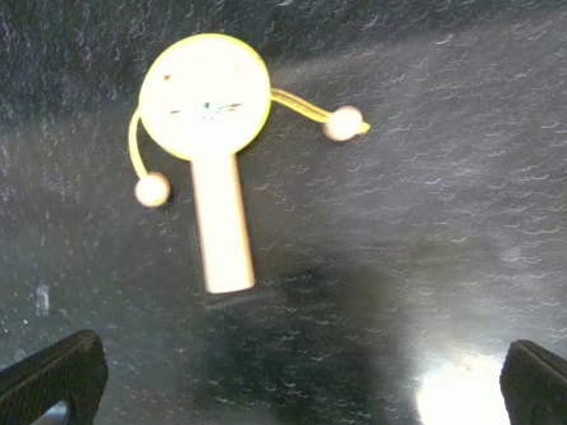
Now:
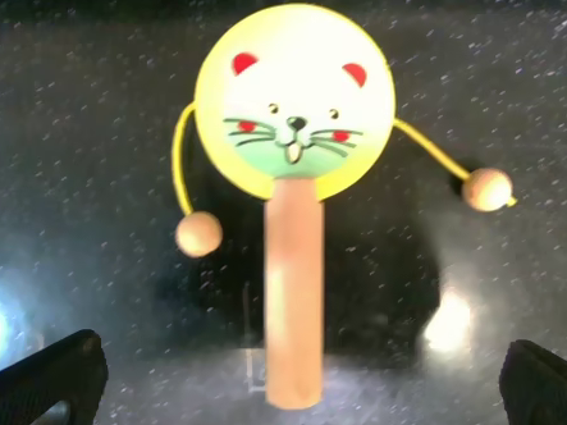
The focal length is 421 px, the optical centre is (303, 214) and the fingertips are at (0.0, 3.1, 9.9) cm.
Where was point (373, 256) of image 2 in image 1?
[279, 190]
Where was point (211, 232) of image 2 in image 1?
[162, 186]
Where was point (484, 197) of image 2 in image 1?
[341, 127]
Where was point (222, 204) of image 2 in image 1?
[168, 171]
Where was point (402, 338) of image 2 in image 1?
[316, 246]
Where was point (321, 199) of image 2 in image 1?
[232, 154]
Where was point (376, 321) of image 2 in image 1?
[293, 237]
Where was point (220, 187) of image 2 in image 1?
[166, 161]
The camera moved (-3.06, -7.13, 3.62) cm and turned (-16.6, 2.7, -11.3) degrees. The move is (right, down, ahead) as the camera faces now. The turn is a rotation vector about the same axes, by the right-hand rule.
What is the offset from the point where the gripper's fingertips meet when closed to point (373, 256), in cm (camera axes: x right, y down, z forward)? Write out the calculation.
Match in image 1: (279, 190)
Lens distortion: small
Corrected for the turn = (279, 190) rotated by (16.6, -2.7, 11.3) degrees = (275, 56)
Disparity in y = 56 - 256 = -200 px
Pixels from centre = 56 - 214 = -158 px
Depth = (focal length × move down - pixels from centre × move ahead) / disparity = (421 × (-7.13) - (-158) × 3.62) / (-200) = (-3001.73 - (-571.96)) / (-200) = -2429.77 / (-200) = 12.1 cm
Right of the camera = (x - centre x) × depth / focal length = (373 - 303) × 12.1 / 421 = 2.0 cm
Down from the camera = (y - centre y) × depth / focal length = (256 - 214) × 12.1 / 421 = 1.2 cm
Offset = (right, down, depth) - fingertips = (2.0, 1.2, 12.1) - (0.0, 3.1, 9.9) = (2.0, -1.9, 2.2) cm
Between the fingers? no
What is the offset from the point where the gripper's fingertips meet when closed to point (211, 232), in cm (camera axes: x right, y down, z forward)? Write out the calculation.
Match in image 1: (162, 186)
Lens distortion: small
Corrected for the turn = (162, 186) rotated by (16.6, -2.7, 11.3) degrees = (150, 24)
Disparity in y = 24 - 232 = -208 px
Pixels from centre = 24 - 214 = -190 px
Depth = (focal length × move down - pixels from centre × move ahead) / disparity = (421 × (-7.13) - (-190) × 3.62) / (-208) = (-3001.73 - (-687.8)) / (-208) = -2313.93 / (-208) = 11.1 cm
Right of the camera = (x - centre x) × depth / focal length = (211 - 303) × 11.1 / 421 = -2.4 cm
Down from the camera = (y - centre y) × depth / focal length = (232 - 214) × 11.1 / 421 = 0.5 cm
Offset = (right, down, depth) - fingertips = (-2.4, 0.5, 11.1) - (0.0, 3.1, 9.9) = (-2.4, -2.6, 1.2) cm
Between the fingers? no
